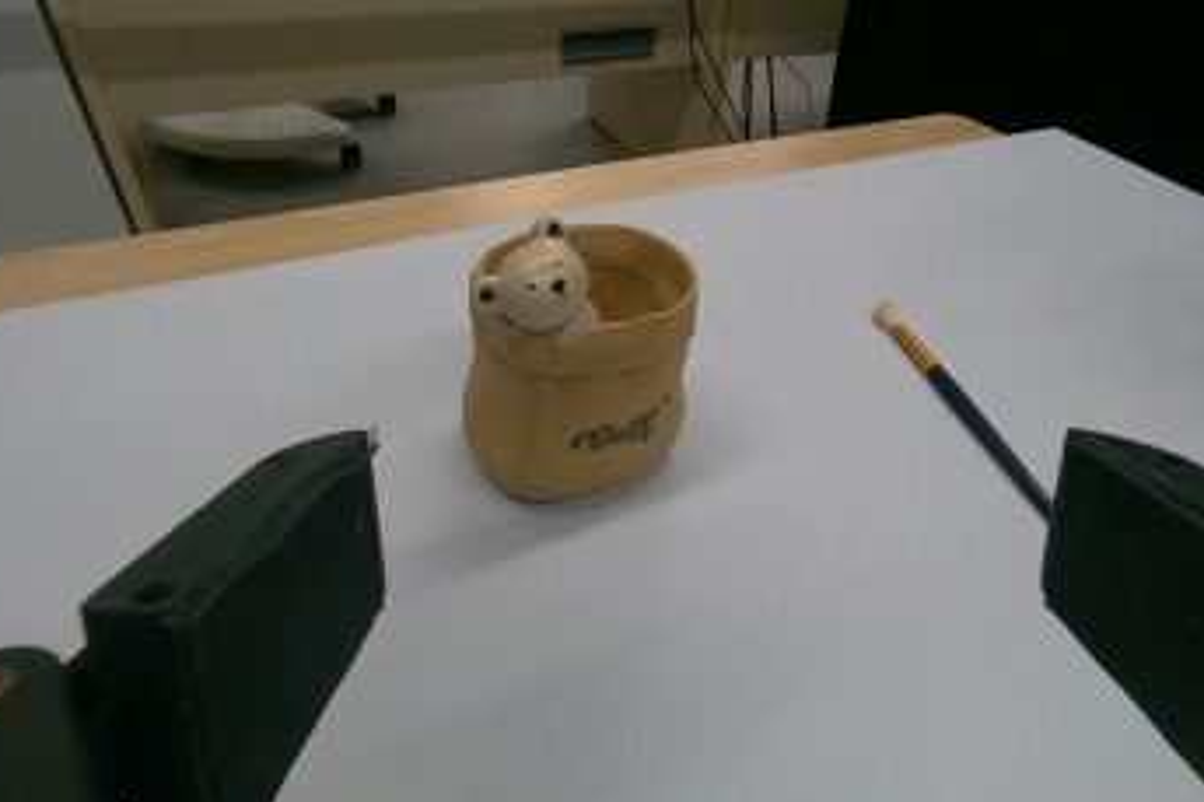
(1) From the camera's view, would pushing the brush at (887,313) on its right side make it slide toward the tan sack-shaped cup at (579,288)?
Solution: yes
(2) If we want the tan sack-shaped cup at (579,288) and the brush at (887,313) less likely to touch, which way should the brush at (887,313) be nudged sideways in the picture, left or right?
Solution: right
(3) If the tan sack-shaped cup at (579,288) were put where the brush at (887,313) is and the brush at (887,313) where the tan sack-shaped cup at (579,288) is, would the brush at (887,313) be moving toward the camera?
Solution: yes
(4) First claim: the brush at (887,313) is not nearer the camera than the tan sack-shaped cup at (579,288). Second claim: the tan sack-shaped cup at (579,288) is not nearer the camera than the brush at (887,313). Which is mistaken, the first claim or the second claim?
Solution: the second claim
